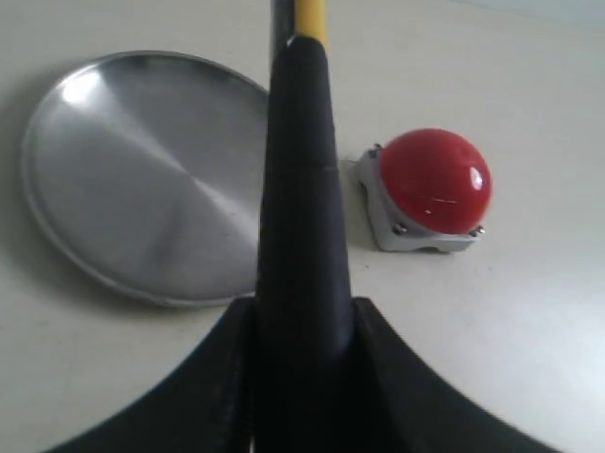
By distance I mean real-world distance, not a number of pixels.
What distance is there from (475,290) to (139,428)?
14.15 inches

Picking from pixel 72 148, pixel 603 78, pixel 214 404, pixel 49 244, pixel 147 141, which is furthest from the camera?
pixel 603 78

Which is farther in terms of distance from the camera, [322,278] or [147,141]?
[147,141]

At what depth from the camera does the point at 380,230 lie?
358 millimetres

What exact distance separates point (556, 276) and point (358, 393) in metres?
0.398

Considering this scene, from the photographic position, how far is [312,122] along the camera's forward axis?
11.6 cm

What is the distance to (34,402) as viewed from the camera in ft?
0.777

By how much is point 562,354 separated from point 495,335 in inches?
2.57

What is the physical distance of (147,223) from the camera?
0.987 feet

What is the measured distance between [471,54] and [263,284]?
55.1 cm

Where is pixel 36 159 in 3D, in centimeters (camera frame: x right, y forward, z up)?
(-15.9, 28.1, 4.0)

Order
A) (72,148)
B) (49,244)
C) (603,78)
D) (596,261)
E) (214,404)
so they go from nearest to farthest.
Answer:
(214,404) < (49,244) < (72,148) < (596,261) < (603,78)

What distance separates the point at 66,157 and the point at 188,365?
25.8 centimetres

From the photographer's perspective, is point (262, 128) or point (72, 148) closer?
point (72, 148)

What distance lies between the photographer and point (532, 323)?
39.1cm

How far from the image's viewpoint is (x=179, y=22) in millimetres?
397

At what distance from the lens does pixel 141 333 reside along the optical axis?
270mm

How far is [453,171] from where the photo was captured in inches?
13.21

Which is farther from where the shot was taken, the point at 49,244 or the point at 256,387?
the point at 49,244

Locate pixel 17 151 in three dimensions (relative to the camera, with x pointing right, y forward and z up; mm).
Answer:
(-176, 291, 47)

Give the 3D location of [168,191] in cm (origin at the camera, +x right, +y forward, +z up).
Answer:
(-9.1, 31.8, 2.4)

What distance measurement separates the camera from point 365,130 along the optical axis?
42.5 centimetres

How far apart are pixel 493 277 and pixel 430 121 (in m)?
0.167
